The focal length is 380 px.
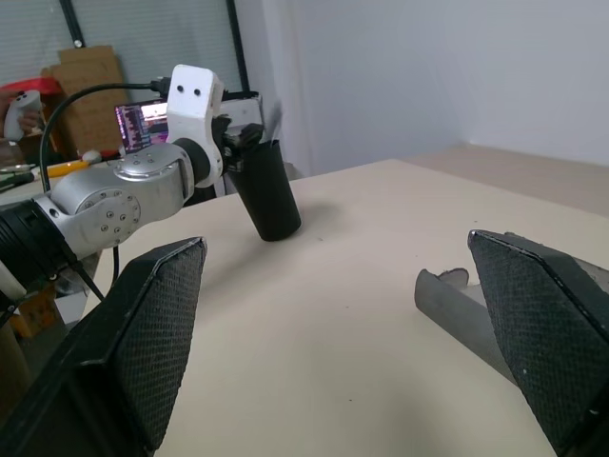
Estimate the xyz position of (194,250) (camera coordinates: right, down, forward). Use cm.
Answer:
(-2.6, 0.6, 9.2)

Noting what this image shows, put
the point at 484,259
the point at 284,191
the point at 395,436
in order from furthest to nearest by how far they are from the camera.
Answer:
the point at 284,191
the point at 395,436
the point at 484,259

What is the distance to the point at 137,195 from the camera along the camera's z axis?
317 mm

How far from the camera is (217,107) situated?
0.38 metres

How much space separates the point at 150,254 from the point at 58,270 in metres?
0.26

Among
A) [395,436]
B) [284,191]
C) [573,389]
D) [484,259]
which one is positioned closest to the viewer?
[573,389]

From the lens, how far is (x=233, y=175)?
1.468 ft

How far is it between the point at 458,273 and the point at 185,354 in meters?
0.29

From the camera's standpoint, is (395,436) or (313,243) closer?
(395,436)

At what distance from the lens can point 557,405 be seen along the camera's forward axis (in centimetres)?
6.7

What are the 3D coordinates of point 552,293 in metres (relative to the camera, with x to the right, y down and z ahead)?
(0.046, 0.012, 0.068)

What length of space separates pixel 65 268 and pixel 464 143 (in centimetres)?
79.1

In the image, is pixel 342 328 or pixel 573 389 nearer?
pixel 573 389

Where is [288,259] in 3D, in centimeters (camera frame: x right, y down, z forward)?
(-1.4, 3.7, 44.3)

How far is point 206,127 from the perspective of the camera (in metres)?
0.37

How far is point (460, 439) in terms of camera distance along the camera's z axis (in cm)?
20.7

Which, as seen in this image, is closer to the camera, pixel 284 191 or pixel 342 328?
pixel 342 328

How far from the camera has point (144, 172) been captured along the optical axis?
12.61 inches

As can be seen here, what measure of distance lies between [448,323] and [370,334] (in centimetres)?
6.0

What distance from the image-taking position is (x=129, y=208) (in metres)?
0.32

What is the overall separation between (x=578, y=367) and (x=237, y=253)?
0.43 meters

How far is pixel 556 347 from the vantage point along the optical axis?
0.221ft

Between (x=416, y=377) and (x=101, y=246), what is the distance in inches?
10.29
